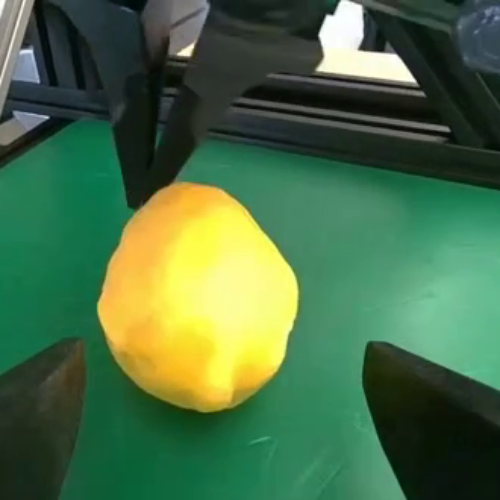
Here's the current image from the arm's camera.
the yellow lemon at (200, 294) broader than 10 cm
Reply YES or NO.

NO.

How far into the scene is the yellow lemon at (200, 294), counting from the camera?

Approx. 11.1 cm.

